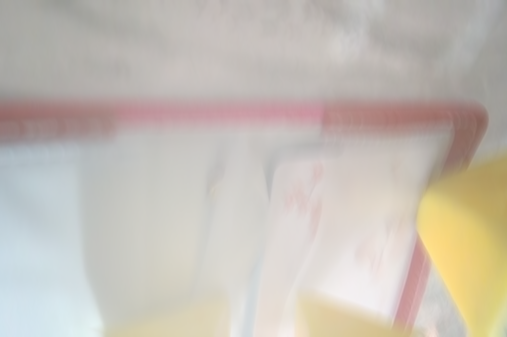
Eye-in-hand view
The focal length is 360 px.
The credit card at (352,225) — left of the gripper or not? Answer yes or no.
No.
